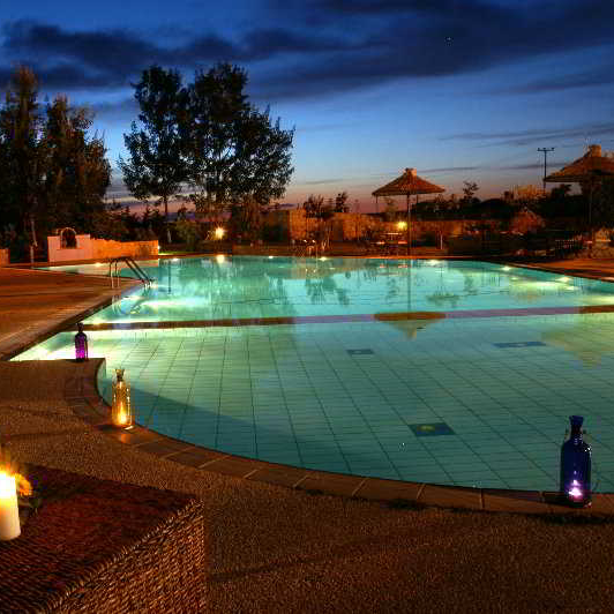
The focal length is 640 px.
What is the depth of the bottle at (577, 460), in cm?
218.3
